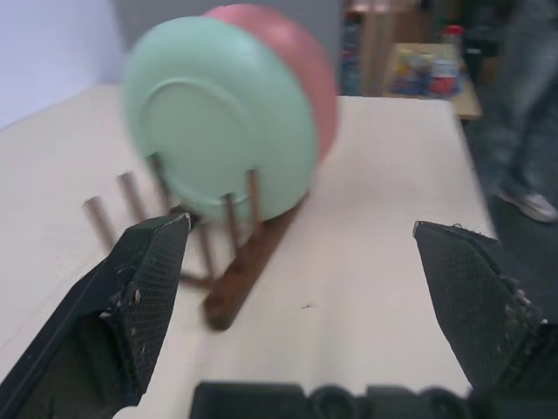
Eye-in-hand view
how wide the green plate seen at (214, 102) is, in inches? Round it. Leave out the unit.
7

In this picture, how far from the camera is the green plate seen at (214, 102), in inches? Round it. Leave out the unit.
10

